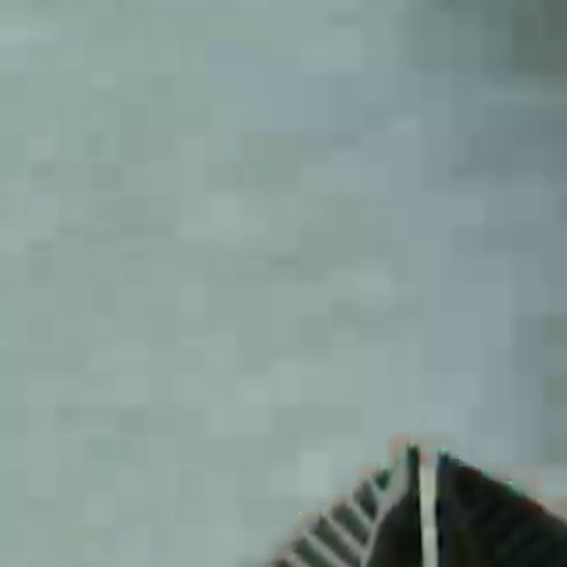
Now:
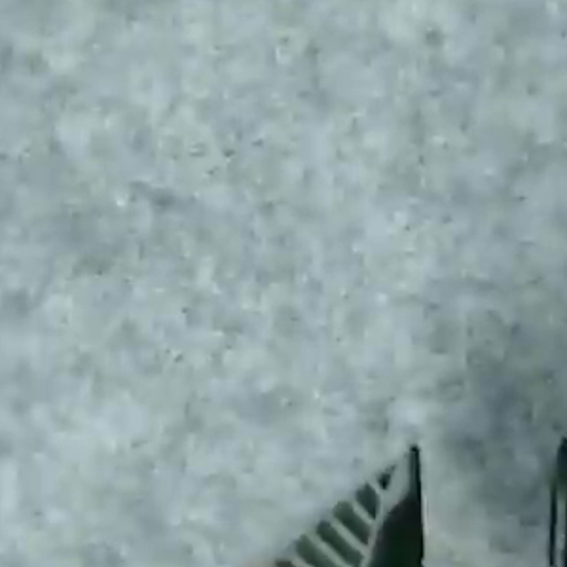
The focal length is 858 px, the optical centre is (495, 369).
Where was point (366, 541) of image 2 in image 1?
on the gripper
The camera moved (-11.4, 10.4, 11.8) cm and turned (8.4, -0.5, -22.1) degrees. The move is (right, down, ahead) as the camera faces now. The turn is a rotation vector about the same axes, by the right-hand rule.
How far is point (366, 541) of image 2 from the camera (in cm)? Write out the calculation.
In image 1: it moves with the camera, so can't triangulate
Estimated depth ≈ 10.3 cm
